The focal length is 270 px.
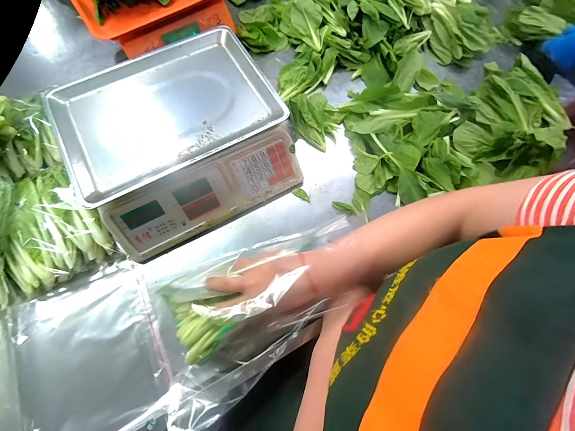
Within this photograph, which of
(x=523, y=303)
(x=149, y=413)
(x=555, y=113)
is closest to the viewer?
(x=523, y=303)

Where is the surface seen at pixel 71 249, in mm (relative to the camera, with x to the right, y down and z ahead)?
(-333, 52, 411)

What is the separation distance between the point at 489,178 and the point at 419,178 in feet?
0.45

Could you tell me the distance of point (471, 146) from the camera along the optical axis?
540 millimetres

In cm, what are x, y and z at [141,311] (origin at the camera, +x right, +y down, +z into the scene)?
(-23.6, 15.5, 43.1)

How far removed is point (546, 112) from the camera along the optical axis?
22.42 inches

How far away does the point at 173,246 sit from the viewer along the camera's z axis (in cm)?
46.3

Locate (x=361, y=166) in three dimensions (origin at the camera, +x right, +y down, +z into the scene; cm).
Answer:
(14.8, -9.9, 53.8)

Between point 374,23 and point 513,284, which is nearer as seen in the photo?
point 513,284

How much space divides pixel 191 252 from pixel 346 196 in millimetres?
303

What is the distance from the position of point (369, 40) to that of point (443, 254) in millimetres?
525

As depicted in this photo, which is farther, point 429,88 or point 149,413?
point 429,88

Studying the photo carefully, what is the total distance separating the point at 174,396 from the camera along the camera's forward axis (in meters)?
0.38

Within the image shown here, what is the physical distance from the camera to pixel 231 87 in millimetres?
473

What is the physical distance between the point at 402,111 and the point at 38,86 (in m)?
0.82

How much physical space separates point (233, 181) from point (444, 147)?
0.39 m

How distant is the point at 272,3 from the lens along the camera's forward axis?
2.135ft

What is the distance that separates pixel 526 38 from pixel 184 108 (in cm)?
82.1

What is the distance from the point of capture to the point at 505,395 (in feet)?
0.53

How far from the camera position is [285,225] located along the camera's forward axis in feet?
1.61

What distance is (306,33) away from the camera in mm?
607

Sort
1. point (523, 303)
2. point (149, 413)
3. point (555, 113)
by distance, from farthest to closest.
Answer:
point (555, 113), point (149, 413), point (523, 303)

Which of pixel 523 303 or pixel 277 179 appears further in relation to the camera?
pixel 277 179
